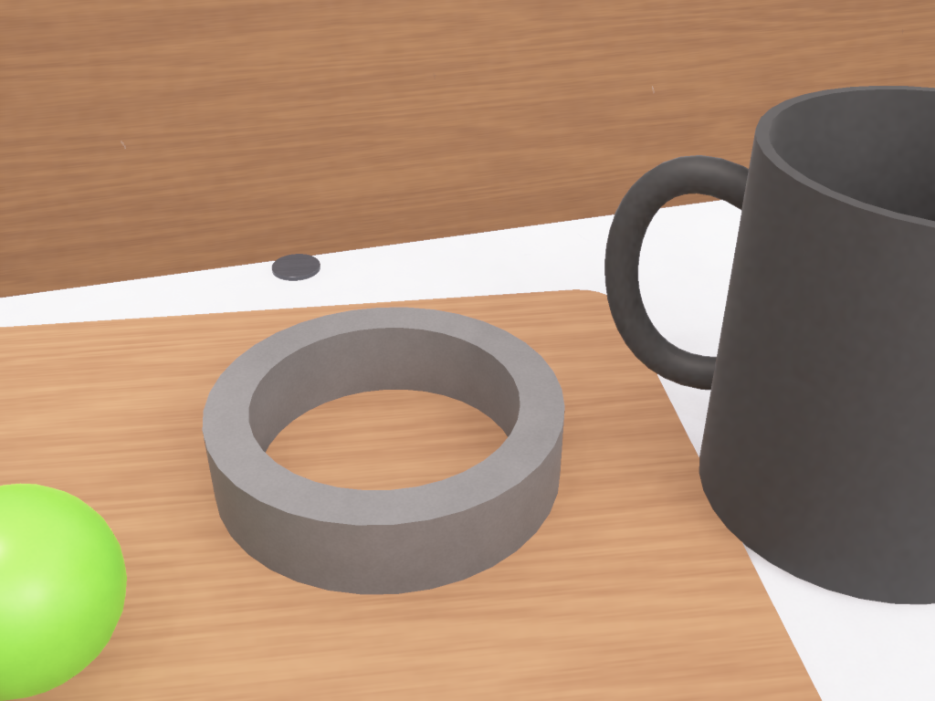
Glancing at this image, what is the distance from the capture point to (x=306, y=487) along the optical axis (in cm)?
24.7

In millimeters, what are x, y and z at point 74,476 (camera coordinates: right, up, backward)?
(-114, -37, -287)

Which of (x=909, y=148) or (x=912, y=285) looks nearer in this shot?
(x=912, y=285)

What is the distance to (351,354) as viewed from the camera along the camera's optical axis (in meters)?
0.31

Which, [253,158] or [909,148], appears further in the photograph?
[253,158]

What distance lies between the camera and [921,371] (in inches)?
8.30

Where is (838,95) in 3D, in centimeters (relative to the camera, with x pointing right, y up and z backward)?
(9.8, 6.7, -26.0)

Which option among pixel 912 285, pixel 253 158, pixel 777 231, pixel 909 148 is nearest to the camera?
pixel 912 285

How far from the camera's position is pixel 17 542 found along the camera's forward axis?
203mm

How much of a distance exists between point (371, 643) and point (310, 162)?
0.52 meters

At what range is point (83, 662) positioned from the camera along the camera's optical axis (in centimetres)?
21.4

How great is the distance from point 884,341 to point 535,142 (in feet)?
1.84

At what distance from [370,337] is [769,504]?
0.427ft

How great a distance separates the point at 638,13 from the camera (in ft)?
2.35

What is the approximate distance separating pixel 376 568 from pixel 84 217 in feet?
1.70

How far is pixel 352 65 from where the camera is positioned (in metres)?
0.68

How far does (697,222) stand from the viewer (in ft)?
1.41
